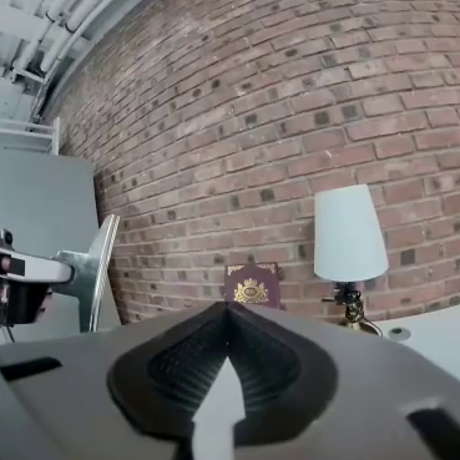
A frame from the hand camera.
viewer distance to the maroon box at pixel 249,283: 50.4 cm
